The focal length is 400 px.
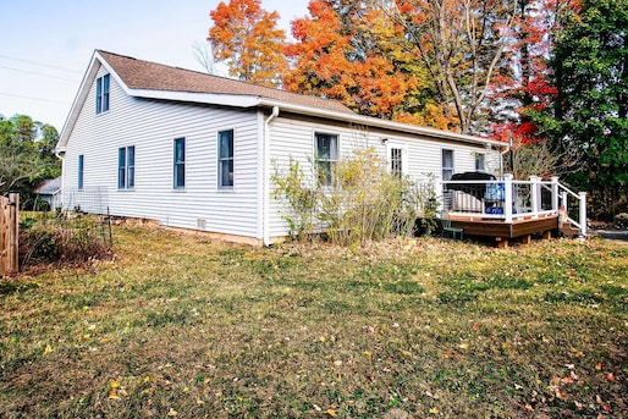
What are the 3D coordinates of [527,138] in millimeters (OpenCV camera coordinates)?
(9658, -3222, 17666)

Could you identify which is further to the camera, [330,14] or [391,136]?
[330,14]

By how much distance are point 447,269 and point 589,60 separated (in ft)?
45.0

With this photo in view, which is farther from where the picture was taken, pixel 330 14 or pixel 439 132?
pixel 330 14

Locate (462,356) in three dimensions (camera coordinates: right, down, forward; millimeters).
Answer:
(1206, 1184, 3254)

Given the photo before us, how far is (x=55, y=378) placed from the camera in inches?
115

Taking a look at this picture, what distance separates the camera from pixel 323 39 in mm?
20004

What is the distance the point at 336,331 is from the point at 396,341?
1.87 feet

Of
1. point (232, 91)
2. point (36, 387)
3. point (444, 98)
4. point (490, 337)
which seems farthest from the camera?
point (444, 98)

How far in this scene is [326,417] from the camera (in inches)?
95.9

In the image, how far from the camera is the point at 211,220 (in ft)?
32.8

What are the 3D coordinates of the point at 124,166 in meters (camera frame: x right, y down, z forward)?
(-6.51, -1.49, 13.74)

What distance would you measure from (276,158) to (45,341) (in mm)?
5995

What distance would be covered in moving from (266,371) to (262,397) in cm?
36

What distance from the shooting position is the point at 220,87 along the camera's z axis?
1239 centimetres

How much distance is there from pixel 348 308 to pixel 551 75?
17.8 meters

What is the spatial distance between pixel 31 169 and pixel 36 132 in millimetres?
20131

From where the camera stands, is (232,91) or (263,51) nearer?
(232,91)

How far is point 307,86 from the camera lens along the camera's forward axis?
66.9 ft

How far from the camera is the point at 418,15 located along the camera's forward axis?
61.6ft

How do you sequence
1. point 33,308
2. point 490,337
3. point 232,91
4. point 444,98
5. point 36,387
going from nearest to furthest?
point 36,387 < point 490,337 < point 33,308 < point 232,91 < point 444,98

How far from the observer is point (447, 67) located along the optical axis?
1805 centimetres

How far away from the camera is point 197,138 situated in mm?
10357
